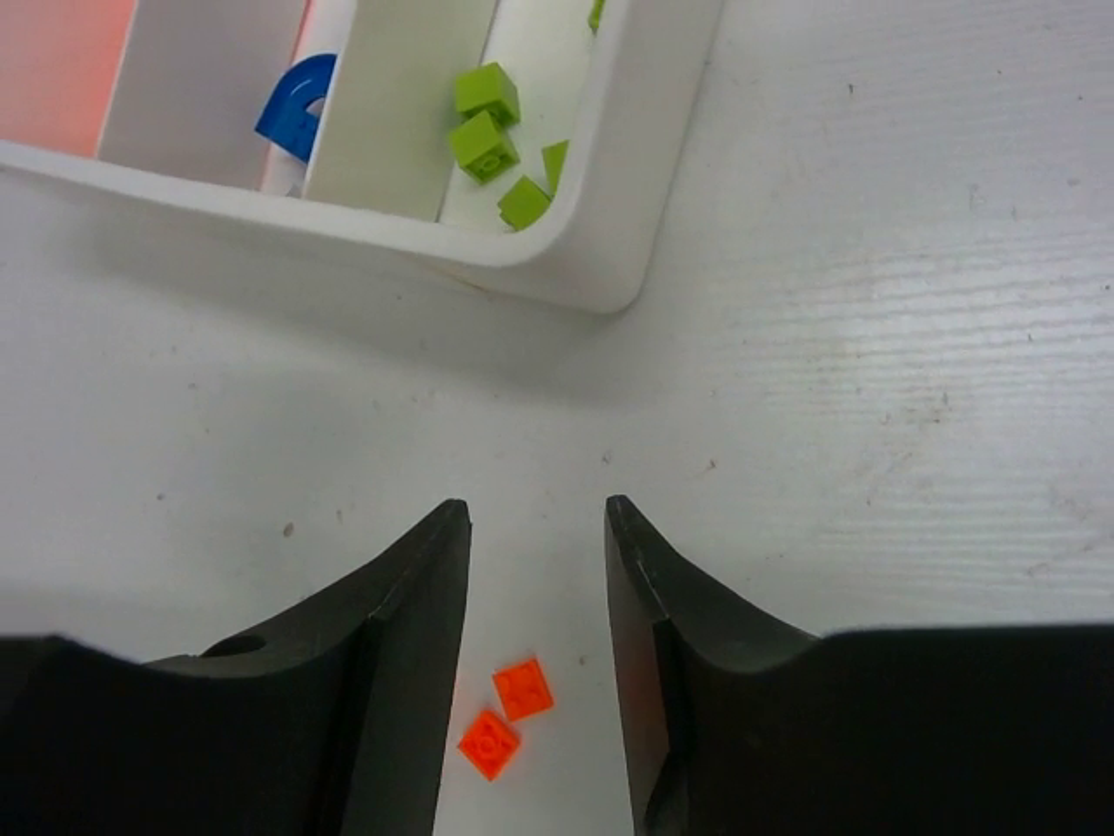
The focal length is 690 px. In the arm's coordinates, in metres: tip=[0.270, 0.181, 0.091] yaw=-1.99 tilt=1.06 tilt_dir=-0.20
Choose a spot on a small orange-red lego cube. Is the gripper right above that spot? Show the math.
Small orange-red lego cube: pixel (524, 692)
Spot straight below the gripper: (629, 514)
Offset right in the picture ≈ -0.036 m
Offset up in the picture ≈ -0.056 m
Picture right, in the arm's axes = (cos(yaw), sin(yaw)) = (cos(-1.99), sin(-1.99)) = (-0.407, -0.913)
Picture up, in the arm's axes = (-sin(yaw), cos(yaw)) = (0.913, -0.407)
Move = offset right × picture right + offset up × picture up = -0.036 × (-0.407, -0.913) + (-0.056) × (0.913, -0.407) = (-0.036, 0.056) m
Goal = tip + move = (0.270, 0.181) + (-0.036, 0.056) = (0.234, 0.237) m
Length of the move = √((-0.036)² + 0.056²) = 0.067 m
Lined up (within 0.02 m)? 0.067 ≥ 0.02, so no
